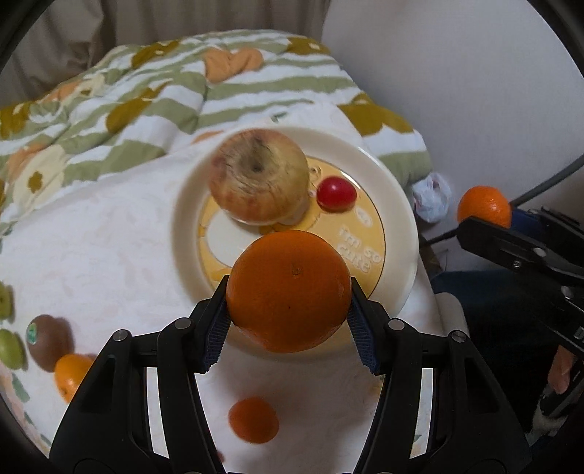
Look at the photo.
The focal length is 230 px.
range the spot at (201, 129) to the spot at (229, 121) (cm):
7.1
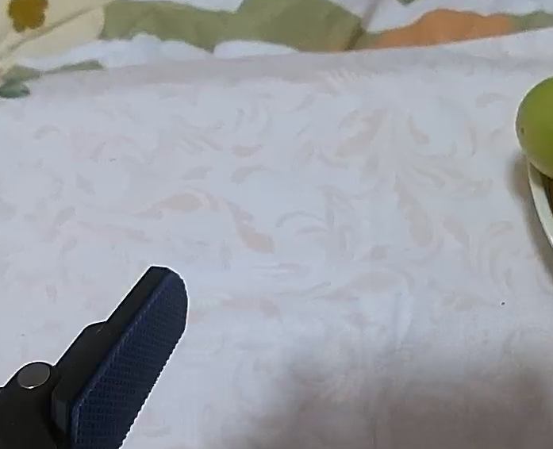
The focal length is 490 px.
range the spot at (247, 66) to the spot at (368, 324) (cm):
18.3
